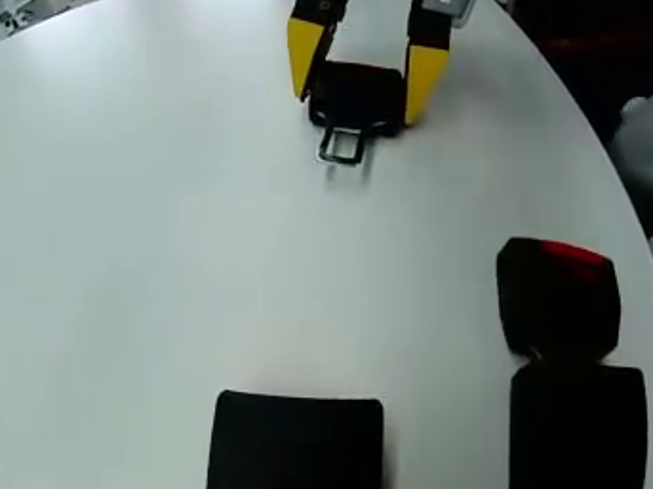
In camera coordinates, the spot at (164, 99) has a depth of 25.2 cm.
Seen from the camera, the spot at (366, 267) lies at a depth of 17.4 cm.
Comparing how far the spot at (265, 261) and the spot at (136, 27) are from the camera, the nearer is the spot at (265, 261).
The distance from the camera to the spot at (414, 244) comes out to 18.3 cm.
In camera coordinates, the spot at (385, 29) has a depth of 32.0 cm.
